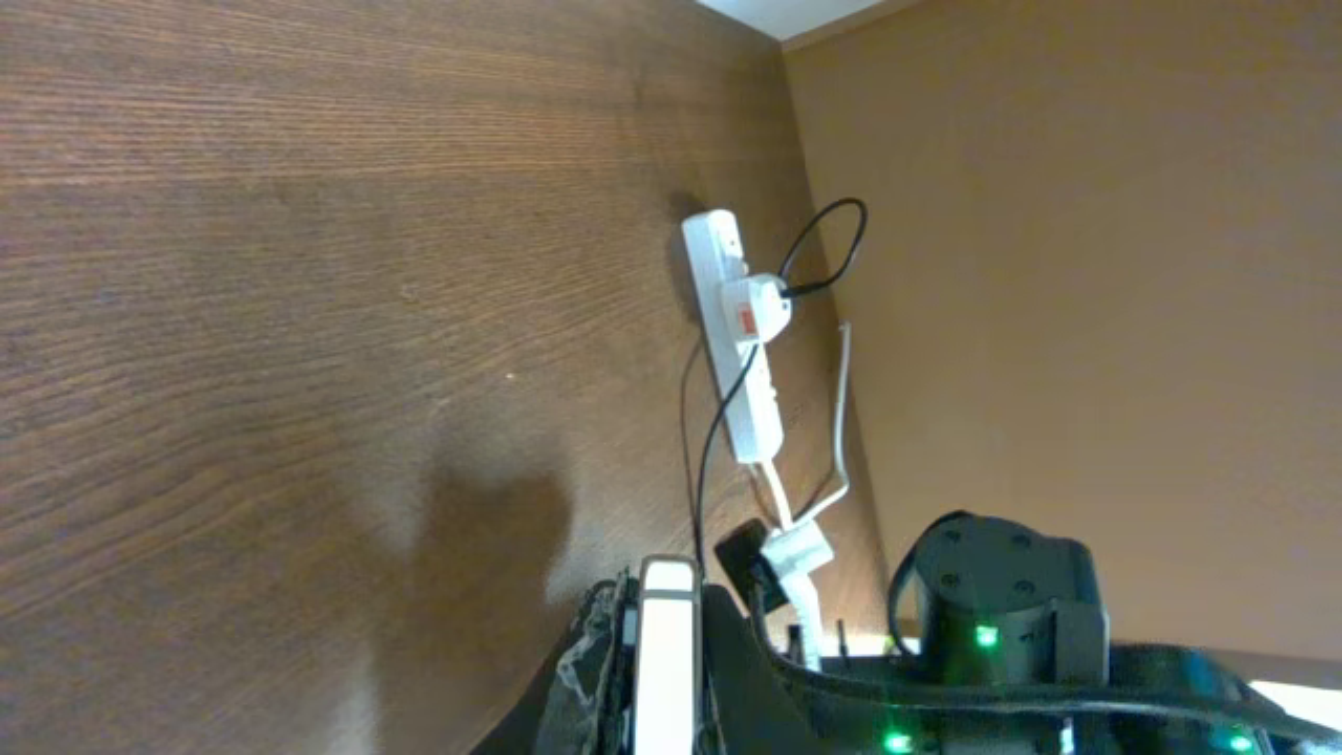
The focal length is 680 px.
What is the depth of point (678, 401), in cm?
49.2
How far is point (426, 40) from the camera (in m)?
0.322
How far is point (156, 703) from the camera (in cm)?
19.5
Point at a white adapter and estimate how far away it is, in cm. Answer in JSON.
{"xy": [743, 305], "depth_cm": 51.1}
